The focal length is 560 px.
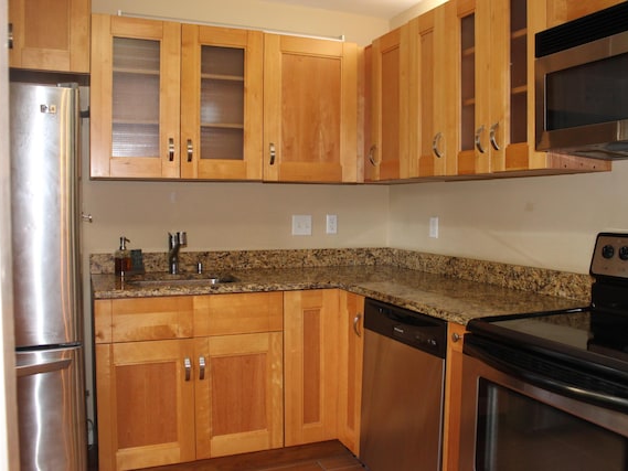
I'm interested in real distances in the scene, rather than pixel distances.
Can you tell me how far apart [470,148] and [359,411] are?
1220 millimetres

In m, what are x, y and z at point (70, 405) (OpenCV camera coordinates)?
(-0.93, 0.65, 2.15)

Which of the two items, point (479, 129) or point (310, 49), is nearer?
point (479, 129)

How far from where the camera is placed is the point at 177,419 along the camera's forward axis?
95.7 inches

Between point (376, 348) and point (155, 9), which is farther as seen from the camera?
point (155, 9)

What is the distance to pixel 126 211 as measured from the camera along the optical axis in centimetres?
287

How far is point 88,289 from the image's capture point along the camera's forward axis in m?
2.75

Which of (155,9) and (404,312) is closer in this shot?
(404,312)

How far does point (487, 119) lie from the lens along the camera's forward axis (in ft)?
6.78

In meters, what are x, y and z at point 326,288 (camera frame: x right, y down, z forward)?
(0.06, 0.25, 2.61)

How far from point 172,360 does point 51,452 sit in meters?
0.56

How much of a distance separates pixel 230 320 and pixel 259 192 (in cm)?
88

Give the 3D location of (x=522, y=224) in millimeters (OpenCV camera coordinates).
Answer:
(885, -47, 2376)

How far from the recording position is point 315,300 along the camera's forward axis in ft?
8.52

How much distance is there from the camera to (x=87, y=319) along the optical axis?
9.23 ft

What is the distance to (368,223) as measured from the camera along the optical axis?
3.36 m

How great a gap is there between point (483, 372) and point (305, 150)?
5.10 feet

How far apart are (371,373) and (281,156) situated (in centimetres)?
114

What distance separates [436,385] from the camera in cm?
191

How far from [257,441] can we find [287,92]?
66.0 inches

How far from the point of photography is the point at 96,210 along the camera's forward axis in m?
2.83
